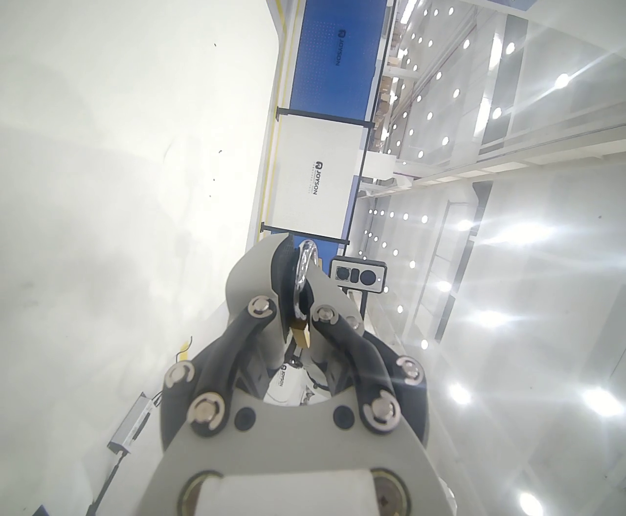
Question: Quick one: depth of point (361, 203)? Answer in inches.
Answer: 284.1 inches, roughly.

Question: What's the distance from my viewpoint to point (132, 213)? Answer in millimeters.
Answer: Maybe 220 millimeters.

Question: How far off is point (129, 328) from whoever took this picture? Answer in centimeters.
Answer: About 25.0 centimeters from the camera.

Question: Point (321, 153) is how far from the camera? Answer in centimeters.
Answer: Maybe 278.0 centimeters.

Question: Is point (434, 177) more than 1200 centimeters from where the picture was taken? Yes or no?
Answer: No.

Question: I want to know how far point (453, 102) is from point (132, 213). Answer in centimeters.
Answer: My estimate is 636.8 centimeters.

